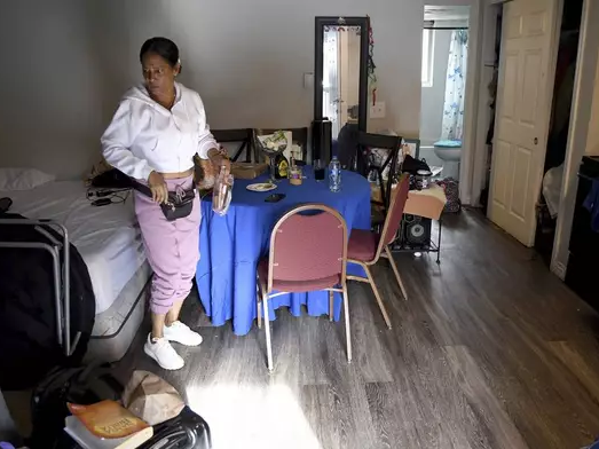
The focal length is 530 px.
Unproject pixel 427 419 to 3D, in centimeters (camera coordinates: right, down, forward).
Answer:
(53, 80, 217)

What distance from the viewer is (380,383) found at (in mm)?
2409

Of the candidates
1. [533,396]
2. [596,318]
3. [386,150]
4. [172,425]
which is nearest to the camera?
[172,425]

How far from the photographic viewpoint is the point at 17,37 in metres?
3.93

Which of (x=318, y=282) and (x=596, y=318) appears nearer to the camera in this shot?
(x=318, y=282)

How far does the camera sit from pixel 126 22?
13.6ft

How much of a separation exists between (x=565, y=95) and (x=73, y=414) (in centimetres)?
393

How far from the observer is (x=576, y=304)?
318cm

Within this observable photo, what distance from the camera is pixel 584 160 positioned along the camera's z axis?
3203mm

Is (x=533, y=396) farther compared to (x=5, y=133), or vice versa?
(x=5, y=133)

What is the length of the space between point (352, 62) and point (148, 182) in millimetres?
2963

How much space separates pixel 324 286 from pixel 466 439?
2.94 ft

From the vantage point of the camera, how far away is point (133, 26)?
4.19 m

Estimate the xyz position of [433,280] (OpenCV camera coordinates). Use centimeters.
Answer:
(90, 37, 355)

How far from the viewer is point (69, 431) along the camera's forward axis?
1.58 metres

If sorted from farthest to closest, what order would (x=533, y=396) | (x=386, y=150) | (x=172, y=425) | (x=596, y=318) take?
(x=386, y=150) > (x=596, y=318) > (x=533, y=396) > (x=172, y=425)

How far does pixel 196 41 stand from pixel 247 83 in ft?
1.76

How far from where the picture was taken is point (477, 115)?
16.3 ft

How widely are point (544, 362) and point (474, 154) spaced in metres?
2.92

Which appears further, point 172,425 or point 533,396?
point 533,396

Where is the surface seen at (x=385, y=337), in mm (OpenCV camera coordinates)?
(456, 599, 2811)

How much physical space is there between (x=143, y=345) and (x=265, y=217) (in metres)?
0.91

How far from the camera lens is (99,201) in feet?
10.8
